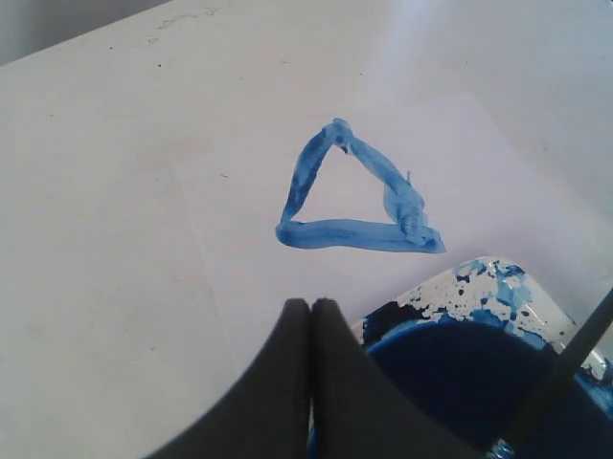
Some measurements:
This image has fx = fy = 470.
- measured depth of pixel (181, 31) (mm): 454
- blue triangle pixel: (350, 196)
- the square paint-smeared dish at (479, 282) ↔ pixel (565, 379) distance (mm): 76
- the white paper at (468, 154) camera range (mm): 416
